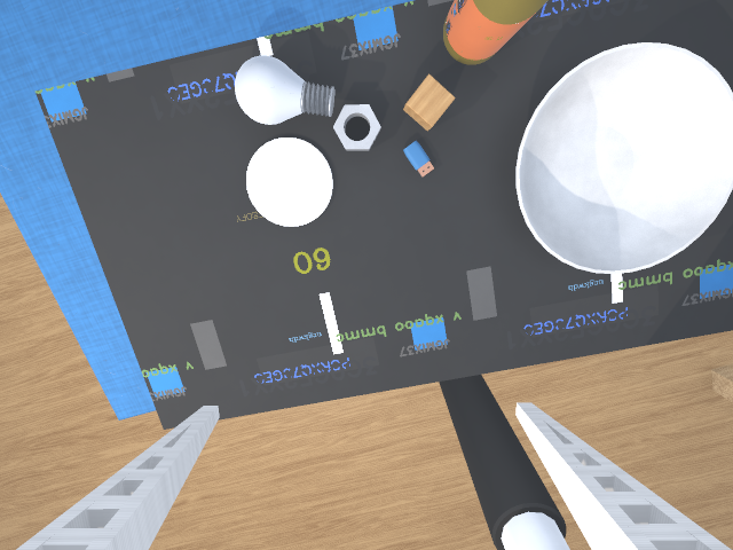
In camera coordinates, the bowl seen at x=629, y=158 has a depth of 14.6 inches.
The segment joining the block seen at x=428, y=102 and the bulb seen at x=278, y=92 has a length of 5.1 inches.
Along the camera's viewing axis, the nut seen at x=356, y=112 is 13.7 inches out.
